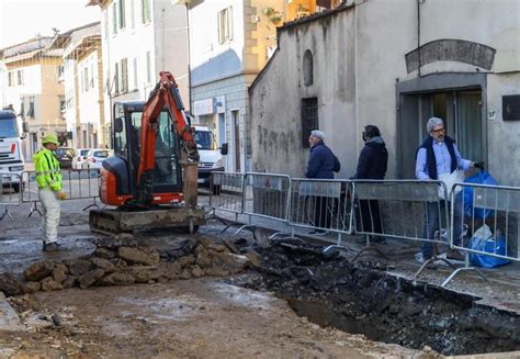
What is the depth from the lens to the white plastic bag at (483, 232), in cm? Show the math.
Edges: (472, 234), (492, 234)
Actual size across the view ~ 22.7 cm
Size in pixels = 492 - 472 = 20 px
Focal length ~ 840 px
Distance = focal length * actual size / size in pixels = 840 * 22.7 / 20 = 953.4 cm
